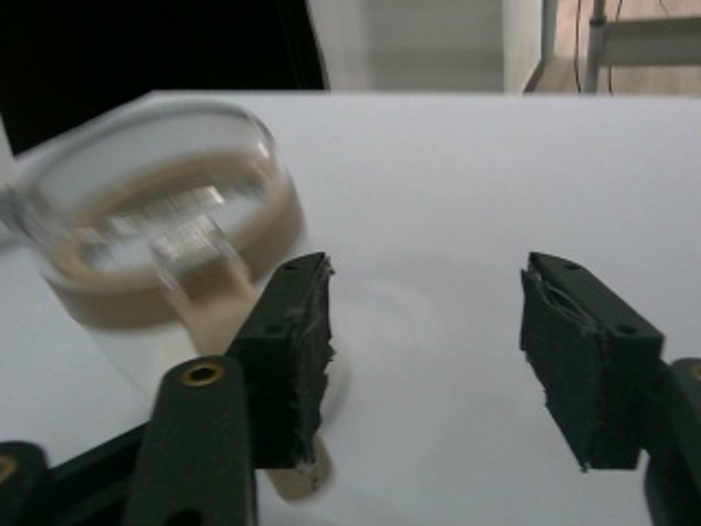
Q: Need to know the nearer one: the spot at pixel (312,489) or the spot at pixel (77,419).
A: the spot at pixel (312,489)
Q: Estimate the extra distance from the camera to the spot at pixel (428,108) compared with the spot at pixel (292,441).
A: about 35.8 centimeters
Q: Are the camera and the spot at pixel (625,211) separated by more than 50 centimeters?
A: no
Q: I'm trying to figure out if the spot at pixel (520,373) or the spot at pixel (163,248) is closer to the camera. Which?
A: the spot at pixel (163,248)
